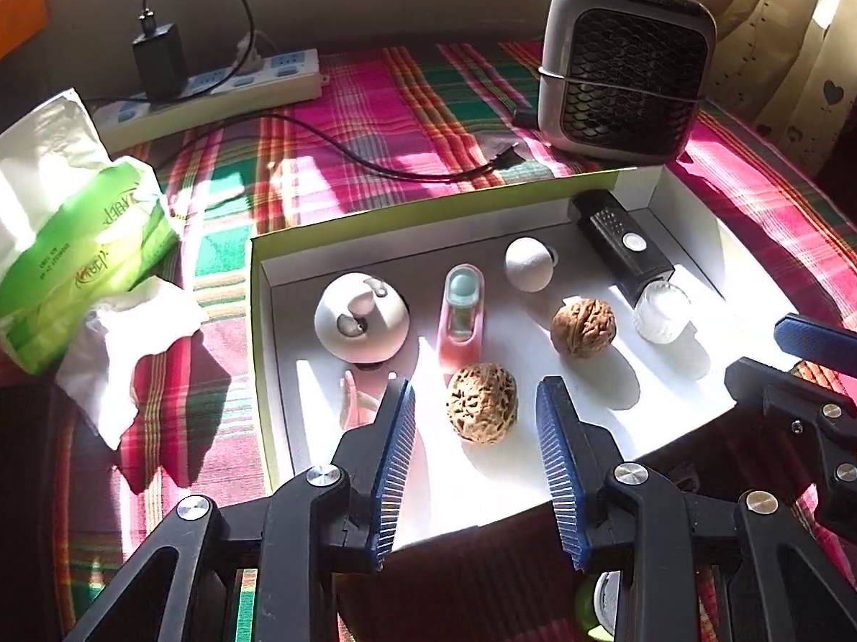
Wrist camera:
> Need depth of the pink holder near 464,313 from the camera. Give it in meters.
0.186m
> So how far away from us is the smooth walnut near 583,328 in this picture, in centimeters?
18.3cm
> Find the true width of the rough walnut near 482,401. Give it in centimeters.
2.7cm
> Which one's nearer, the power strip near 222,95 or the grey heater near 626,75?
the grey heater
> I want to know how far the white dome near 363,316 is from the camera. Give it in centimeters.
18.2cm
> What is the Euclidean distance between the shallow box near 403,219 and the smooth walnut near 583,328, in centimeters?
9.9cm
